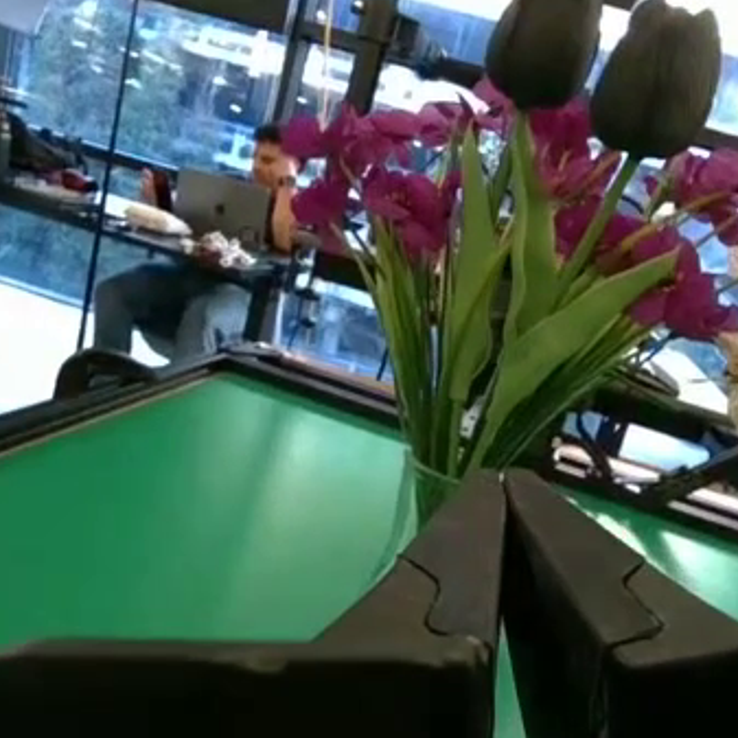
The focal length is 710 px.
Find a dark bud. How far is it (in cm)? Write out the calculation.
Location: (544, 44)
Endpoints: (489, 43), (596, 43)
Apparent span = 596 - 489 = 107 px
True span: about 3.6 cm
Distance from the camera = focal length * true span / apparent span = 710 * 3.6 / 107 = 23.9 cm
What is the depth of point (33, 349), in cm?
335.5
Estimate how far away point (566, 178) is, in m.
0.256
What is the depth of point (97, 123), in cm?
391.5
